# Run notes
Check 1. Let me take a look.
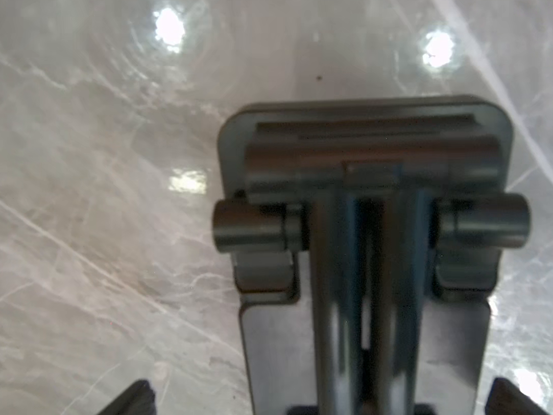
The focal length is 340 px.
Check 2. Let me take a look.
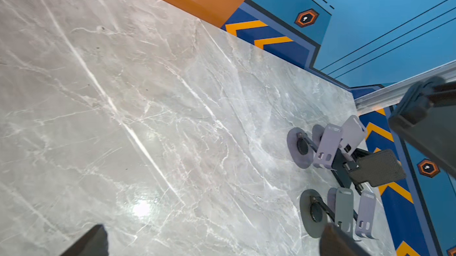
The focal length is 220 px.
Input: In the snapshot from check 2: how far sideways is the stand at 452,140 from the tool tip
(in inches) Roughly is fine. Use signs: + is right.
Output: 8
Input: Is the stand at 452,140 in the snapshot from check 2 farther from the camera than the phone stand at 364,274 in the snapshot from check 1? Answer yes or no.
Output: yes
